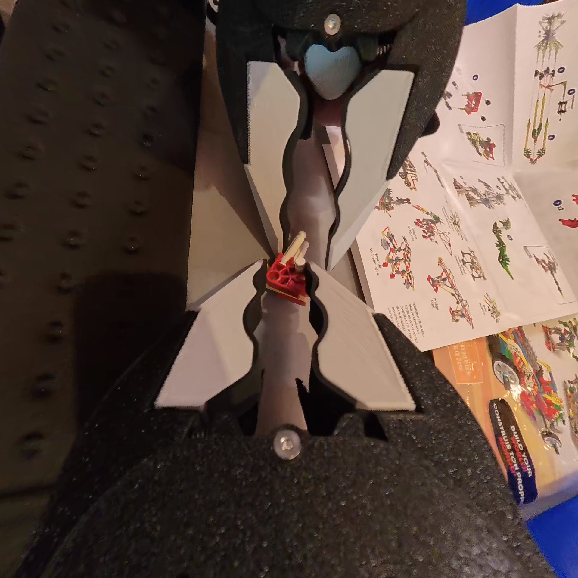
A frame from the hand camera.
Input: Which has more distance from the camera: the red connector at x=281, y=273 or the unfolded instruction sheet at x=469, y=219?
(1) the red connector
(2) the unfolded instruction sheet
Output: (2)
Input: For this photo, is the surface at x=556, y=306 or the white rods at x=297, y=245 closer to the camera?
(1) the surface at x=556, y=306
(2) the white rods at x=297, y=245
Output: (2)
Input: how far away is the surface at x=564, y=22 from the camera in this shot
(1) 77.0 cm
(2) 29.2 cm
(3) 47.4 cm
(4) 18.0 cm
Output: (2)
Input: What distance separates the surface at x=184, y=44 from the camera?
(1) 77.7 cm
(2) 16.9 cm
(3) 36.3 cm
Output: (2)
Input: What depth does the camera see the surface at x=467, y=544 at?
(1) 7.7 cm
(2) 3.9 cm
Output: (2)
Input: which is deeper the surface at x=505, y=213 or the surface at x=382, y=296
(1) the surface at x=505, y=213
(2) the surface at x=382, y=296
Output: (1)
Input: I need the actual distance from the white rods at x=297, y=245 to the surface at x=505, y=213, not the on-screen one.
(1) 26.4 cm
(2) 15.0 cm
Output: (1)
